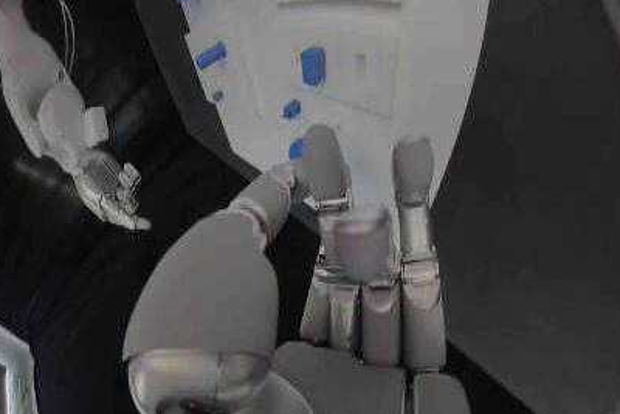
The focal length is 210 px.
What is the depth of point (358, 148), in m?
0.188
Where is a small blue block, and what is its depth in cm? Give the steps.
Location: (312, 59)
Opposite edges: (313, 47), (313, 84)
Span in pixels = 84 - 47 = 37 px
Real span ~ 2.4 cm
Distance = focal length * real span / span in pixels = 210 * 2.4 / 37 = 13.6 cm
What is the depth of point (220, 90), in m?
0.287
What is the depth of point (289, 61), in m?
0.176
